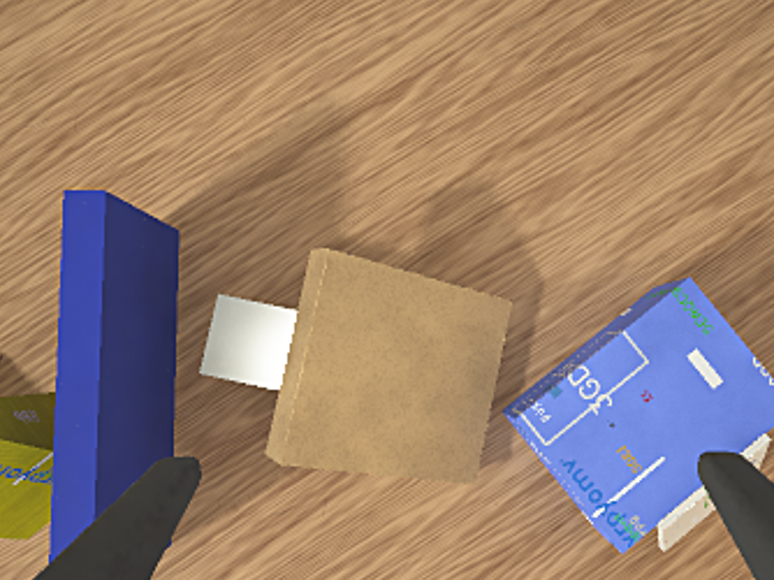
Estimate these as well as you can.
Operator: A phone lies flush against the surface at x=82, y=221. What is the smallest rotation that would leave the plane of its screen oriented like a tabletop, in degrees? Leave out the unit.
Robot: 0
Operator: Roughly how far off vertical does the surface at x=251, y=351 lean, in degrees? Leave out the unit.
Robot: 90
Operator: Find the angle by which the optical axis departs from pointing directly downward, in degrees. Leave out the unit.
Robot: 6
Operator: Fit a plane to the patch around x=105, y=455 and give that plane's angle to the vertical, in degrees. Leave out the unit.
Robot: 2
